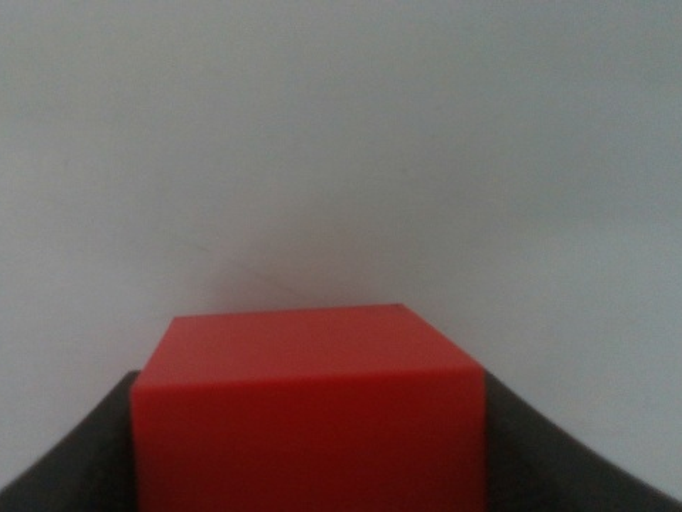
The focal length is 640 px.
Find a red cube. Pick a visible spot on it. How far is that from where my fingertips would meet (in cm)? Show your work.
Where the fingertips would meet: pixel (315, 414), depth ≈ 11.9 cm
Red cube: pixel (309, 410), depth ≈ 9.8 cm
Ahead = object depth - fingertip depth = 9.8 - 11.9 = -2.1 cm
Right of the fingertips ≈ -0.2 cm
Down from the fingertips ≈ -0.6 cm
Distance = √(ahead² + right² + down²) = √((-2.1)² + (-0.2)² + (-0.6)²) = 2.2 cm
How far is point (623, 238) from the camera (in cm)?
16.1
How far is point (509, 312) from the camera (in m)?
0.158
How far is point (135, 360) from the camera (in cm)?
14.9
